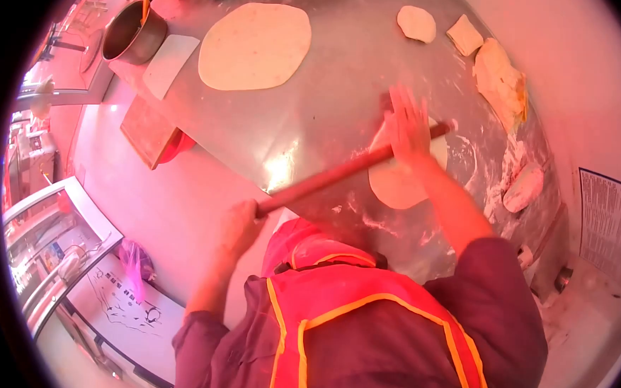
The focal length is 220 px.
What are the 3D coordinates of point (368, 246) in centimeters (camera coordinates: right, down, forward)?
(13.8, 12.8, 50.3)

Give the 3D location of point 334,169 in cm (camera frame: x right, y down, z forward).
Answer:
(4.8, -5.0, 44.3)

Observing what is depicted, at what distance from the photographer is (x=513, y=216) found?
514 millimetres

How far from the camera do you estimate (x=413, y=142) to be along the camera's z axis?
37.0 centimetres

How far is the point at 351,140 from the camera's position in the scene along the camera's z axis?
0.432 m

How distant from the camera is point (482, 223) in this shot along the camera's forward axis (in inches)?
10.78

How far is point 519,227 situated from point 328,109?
0.812m

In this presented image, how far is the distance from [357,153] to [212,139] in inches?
11.93

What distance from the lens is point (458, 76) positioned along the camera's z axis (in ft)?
1.271

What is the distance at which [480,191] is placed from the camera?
480 millimetres

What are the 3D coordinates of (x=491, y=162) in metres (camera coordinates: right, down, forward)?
(0.517, -0.096, 0.460)

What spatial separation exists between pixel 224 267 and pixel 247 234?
0.074m

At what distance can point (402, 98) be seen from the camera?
367 millimetres

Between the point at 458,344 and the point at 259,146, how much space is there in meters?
0.449

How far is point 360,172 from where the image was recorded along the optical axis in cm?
44.7

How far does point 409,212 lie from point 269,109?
39.0 cm

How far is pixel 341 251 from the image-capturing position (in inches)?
17.21
